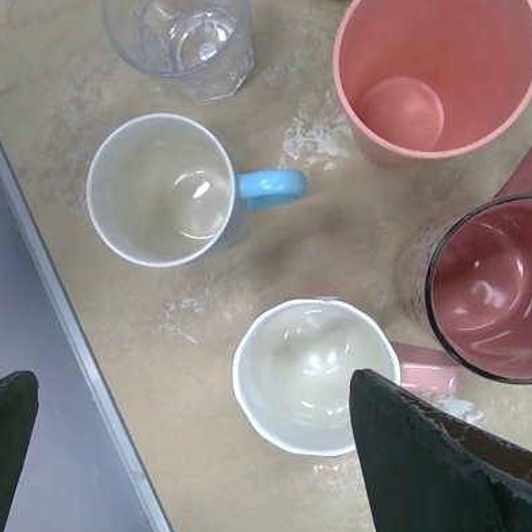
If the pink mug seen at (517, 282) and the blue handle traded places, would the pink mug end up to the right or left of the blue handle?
Left

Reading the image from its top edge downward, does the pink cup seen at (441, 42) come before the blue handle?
Yes

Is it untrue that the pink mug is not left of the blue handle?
No

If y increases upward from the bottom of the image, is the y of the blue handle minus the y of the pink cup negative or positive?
Negative

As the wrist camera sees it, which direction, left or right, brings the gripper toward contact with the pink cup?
Right

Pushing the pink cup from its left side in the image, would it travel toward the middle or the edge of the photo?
The edge

